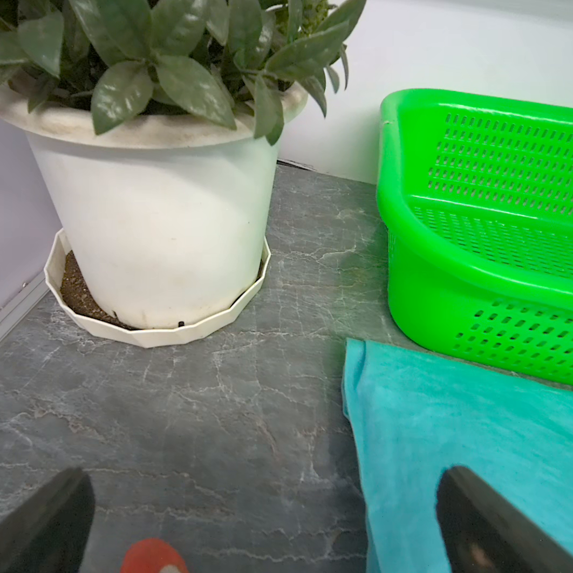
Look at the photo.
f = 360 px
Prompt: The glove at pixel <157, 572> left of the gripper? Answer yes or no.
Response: Yes

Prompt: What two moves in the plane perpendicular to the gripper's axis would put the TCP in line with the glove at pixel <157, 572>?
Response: In the tool frame, pointing the fingers straight at the glove at pixel <157, 572> calls for a shift of 4.1 cm left and 8.2 cm down.

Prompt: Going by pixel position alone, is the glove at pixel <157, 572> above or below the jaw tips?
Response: The glove at pixel <157, 572> appears below the jaw tips in the image.

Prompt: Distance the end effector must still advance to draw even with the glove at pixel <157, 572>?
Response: The forward distance from the fingertips along the gripper's axis to the glove at pixel <157, 572> is 2.1 cm.

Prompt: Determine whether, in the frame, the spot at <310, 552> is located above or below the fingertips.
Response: In the frame, the spot at <310, 552> is below the fingertips.

